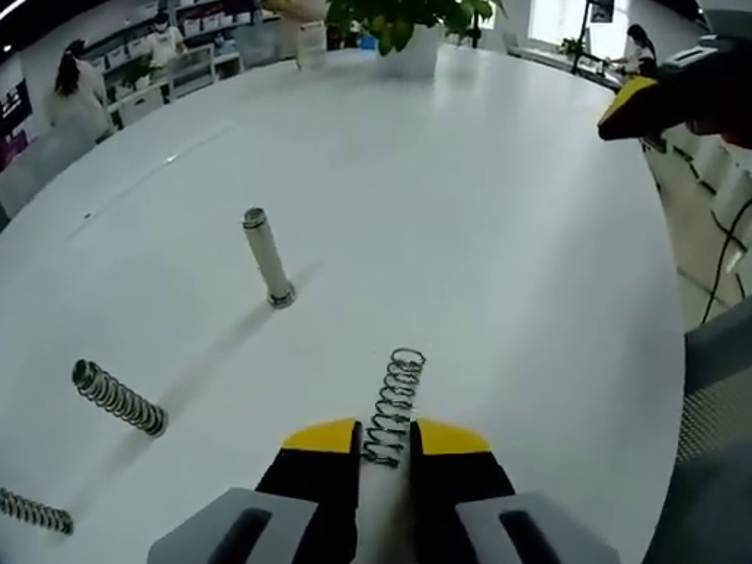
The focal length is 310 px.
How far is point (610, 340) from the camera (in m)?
0.149
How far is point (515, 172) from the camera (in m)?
0.274
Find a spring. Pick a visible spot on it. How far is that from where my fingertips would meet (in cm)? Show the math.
Where the fingertips would meet: at (399, 425), depth: about 11.6 cm
Spring: at (396, 406), depth: about 12.9 cm
Ahead = object depth - fingertip depth = 12.9 - 11.6 = 1.3 cm
Right of the fingertips: about -0.1 cm
Down from the fingertips: about -0.3 cm
Distance = sqrt(ahead^2 + right^2 + down^2) = sqrt(1.3^2 + (-0.1)^2 + (-0.3)^2) = 1.3 cm
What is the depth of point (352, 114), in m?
0.382
